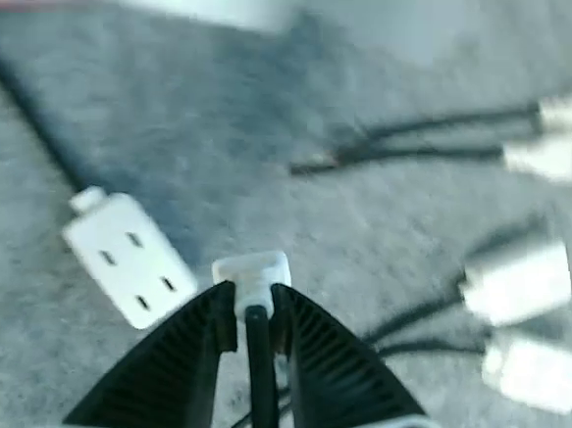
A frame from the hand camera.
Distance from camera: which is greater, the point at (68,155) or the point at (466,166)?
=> the point at (466,166)
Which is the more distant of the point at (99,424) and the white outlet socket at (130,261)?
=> the white outlet socket at (130,261)
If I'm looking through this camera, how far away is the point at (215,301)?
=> 4.7 inches
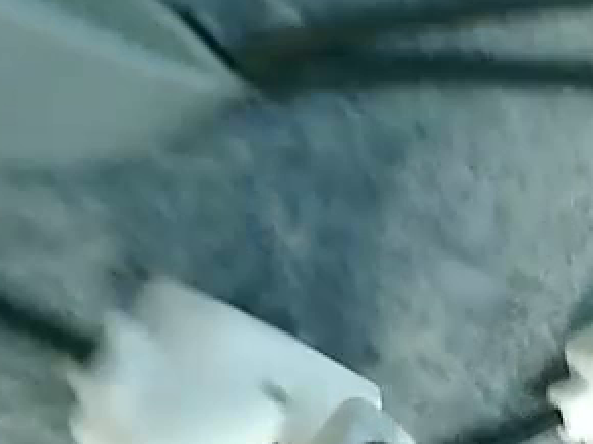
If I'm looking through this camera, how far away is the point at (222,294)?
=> 6.7 inches
